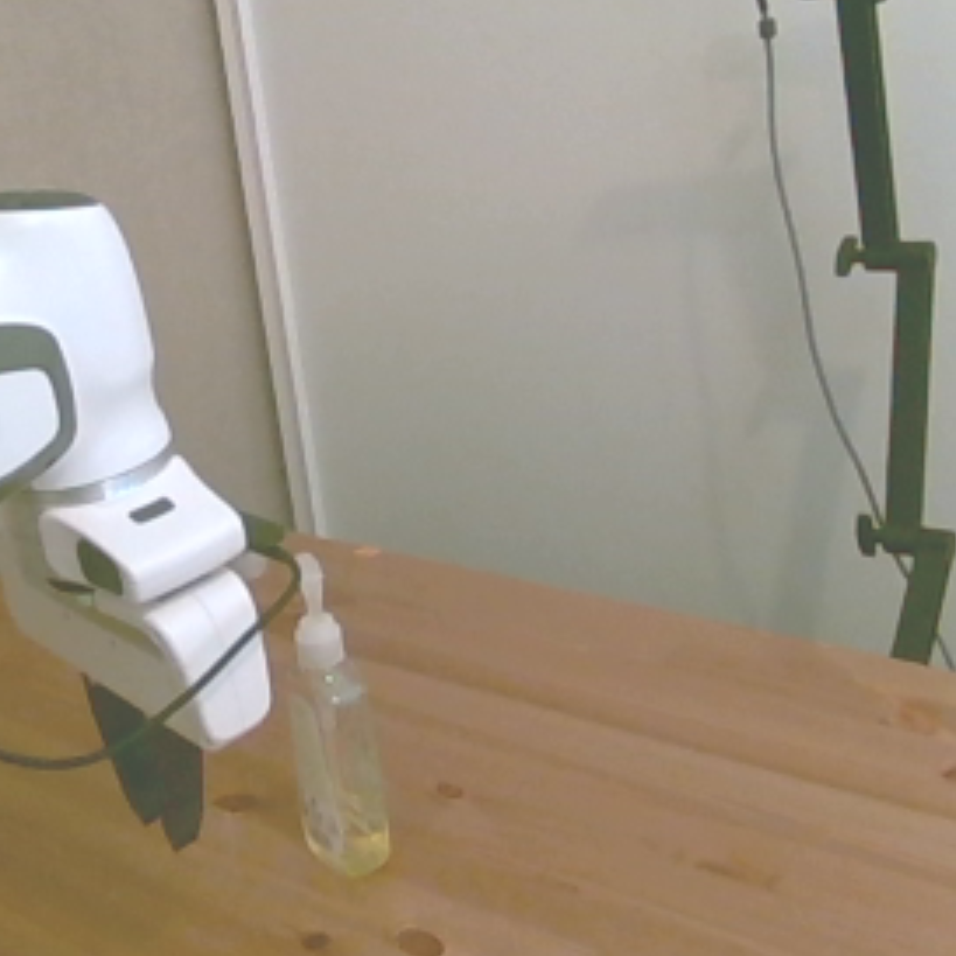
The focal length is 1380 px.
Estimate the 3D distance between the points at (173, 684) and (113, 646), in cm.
5.2
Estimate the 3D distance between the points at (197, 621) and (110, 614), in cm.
7.6
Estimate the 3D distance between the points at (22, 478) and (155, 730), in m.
0.175
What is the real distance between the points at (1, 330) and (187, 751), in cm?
24.8
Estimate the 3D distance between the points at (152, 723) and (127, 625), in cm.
6.1
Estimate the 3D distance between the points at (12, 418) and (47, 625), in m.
0.200
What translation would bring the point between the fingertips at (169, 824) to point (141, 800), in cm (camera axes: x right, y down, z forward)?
-1.6, -1.1, 0.7
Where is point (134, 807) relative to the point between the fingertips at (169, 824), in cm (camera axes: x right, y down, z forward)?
-2.0, -0.8, 0.5
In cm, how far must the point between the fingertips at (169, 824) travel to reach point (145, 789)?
2.3
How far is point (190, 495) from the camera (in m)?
0.650
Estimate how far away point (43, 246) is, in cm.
60.2
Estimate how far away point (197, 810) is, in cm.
71.6
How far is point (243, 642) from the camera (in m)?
0.631
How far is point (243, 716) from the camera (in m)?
0.633
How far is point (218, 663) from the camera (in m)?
0.622
